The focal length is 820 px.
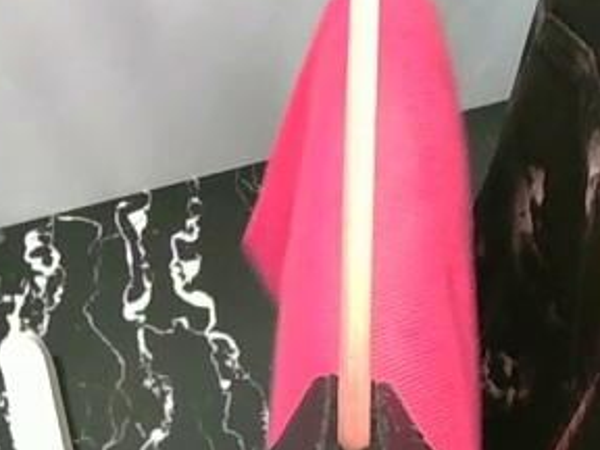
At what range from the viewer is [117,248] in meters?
0.63

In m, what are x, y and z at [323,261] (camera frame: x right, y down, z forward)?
(0.007, 0.010, 0.223)

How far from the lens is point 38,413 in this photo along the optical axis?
1.780 ft

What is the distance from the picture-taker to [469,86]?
25.31 inches

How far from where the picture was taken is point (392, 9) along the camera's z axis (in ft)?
0.81

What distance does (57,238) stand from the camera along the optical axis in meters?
0.64

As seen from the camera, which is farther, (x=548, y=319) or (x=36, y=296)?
(x=36, y=296)

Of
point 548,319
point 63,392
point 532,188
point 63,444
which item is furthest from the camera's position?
point 63,392

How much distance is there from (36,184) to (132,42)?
0.15m

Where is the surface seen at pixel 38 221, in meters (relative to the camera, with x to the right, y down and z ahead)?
(-0.200, -0.001, 0.646)

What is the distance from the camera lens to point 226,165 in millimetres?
653

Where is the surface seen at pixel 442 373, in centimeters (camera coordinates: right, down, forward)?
(3.5, 3.6, 19.5)

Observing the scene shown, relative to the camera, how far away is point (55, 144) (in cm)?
58.5

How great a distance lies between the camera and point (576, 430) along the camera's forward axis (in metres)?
0.22

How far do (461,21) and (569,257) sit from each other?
0.35 metres

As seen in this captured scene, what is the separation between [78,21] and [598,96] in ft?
1.14

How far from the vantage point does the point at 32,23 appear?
496 mm

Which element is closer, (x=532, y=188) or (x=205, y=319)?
(x=532, y=188)

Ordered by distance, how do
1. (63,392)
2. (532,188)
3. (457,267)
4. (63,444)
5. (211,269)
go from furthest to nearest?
(211,269)
(63,392)
(63,444)
(532,188)
(457,267)

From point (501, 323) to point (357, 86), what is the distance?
8.55 inches

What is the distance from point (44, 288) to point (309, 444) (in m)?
0.54

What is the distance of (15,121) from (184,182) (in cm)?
14.0

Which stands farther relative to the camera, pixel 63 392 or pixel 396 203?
pixel 63 392
